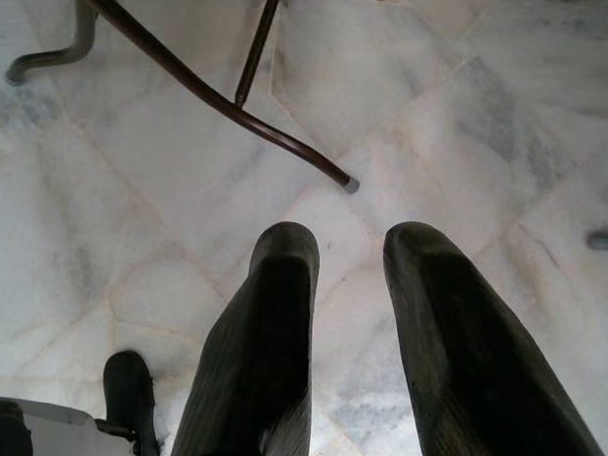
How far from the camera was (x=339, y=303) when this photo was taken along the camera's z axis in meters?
0.652

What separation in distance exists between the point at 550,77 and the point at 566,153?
154 millimetres

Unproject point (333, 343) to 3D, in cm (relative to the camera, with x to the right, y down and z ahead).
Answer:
(4.7, 18.8, 64.4)

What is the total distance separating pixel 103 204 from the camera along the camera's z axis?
0.669m

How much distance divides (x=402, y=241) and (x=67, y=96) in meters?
0.781

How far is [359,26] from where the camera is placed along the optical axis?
0.715 metres

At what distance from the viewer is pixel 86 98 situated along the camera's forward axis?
693 millimetres

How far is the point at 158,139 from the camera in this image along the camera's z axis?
2.239ft

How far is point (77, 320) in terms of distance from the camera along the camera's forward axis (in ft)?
2.110

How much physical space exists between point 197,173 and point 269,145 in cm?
13.1

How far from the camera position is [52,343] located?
63.8 cm

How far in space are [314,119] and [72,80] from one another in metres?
0.433

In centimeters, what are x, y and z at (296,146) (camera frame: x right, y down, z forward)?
(-1.1, -12.3, 59.8)

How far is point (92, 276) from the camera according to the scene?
0.653 m

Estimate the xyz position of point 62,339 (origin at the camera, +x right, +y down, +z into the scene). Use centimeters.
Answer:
(-38.9, 17.9, 63.9)

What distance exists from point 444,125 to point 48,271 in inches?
28.16

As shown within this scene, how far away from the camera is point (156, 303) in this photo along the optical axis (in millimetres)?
647

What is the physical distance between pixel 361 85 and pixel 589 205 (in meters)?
0.446
